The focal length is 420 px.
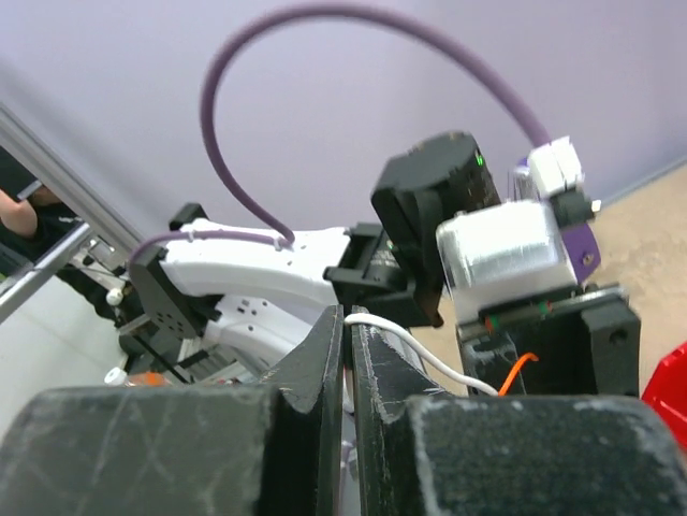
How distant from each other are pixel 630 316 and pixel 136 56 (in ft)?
2.014

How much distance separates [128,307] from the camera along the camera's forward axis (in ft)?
4.705

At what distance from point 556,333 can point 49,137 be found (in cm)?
67.1

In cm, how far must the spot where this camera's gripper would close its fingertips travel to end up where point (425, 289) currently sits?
15.8

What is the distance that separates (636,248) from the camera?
0.615 meters

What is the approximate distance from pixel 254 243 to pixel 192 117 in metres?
0.320

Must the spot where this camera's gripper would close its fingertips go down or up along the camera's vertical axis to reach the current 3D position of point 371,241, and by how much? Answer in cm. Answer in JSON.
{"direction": "up", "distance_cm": 3.6}

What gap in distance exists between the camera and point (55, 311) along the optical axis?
2.569 metres

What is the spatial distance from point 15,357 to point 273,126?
248.7 cm

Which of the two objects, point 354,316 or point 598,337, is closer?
point 354,316

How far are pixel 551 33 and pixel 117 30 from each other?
1.929 feet

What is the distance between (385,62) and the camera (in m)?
0.590

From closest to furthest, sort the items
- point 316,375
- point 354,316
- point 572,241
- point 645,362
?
point 316,375 → point 354,316 → point 645,362 → point 572,241

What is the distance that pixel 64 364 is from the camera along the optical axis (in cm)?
246.9

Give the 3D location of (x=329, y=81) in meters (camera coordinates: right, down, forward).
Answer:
(-0.032, -0.258, 0.593)

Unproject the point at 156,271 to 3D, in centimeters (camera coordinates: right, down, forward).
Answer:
(-18.2, 0.6, 39.0)

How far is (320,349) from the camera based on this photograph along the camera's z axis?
0.100 m

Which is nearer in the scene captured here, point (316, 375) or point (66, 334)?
point (316, 375)

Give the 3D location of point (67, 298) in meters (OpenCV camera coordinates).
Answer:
(-1.828, 0.216, 2.680)

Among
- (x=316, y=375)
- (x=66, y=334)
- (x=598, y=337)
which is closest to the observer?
(x=316, y=375)

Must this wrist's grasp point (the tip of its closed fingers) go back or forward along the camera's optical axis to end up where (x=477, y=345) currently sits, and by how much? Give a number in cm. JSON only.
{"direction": "forward", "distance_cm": 4.9}

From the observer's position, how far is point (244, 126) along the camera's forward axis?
0.609 m

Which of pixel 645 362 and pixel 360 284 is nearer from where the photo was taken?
pixel 360 284

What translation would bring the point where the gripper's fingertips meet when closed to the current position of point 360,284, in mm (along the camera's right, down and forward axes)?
(7, -4, 157)

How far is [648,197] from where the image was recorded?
66.9 cm

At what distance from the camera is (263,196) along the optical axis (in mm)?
670

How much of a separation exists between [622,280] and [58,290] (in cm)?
305.6
